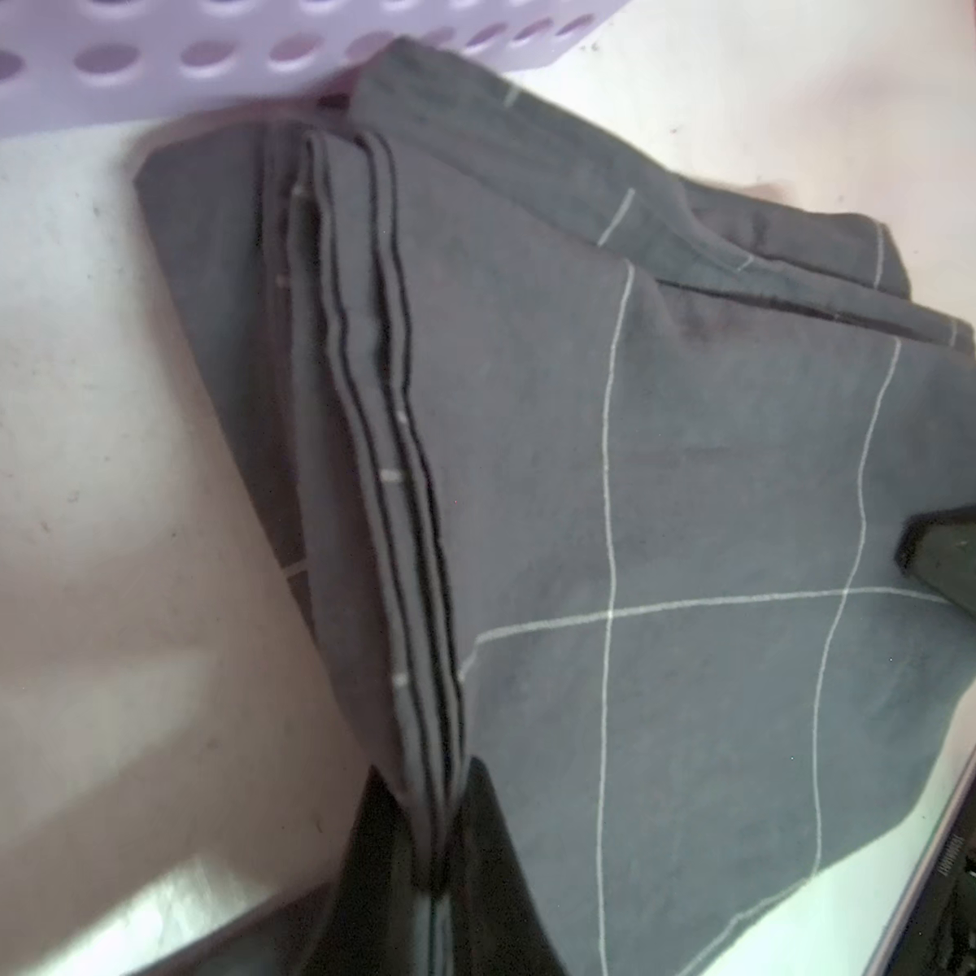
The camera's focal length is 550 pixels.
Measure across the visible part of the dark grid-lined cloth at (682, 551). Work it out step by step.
Physical size: about 22.2 cm
Endpoints: (455, 57), (826, 864)
Size in the image = sqrt((826 - 455)^2 + (864 - 57)^2) = 888 px
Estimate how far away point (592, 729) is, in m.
0.116
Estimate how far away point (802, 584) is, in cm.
15.4
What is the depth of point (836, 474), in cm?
16.0
